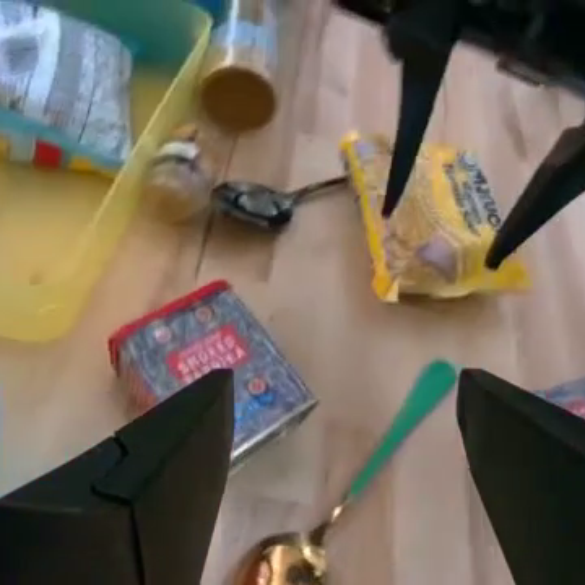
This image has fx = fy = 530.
Prompt: Does moving the yellow ramen pack to the image centre require decreasing its x-coordinate?
Response: Yes.

Prompt: Where should a robot be, left or right of the yellow ramen pack, to pull it away from the side edge of the picture it's nearest?
Response: Left.

